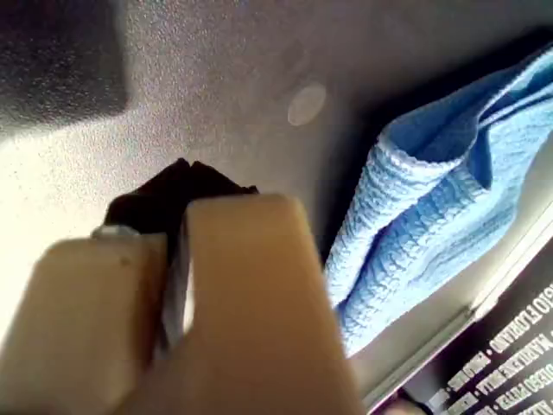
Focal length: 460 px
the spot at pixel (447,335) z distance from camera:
73 centimeters.
